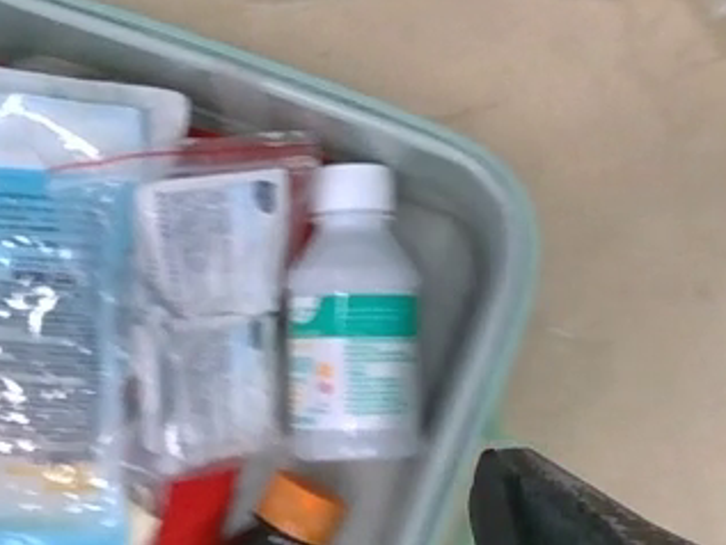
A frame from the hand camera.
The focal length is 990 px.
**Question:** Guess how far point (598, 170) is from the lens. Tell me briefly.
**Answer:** In this image, the depth of point (598, 170) is roughly 38.0cm.

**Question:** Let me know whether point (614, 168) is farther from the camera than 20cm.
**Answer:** yes

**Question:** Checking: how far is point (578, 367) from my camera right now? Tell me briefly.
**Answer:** Measured from the camera, point (578, 367) is 37.4cm away.

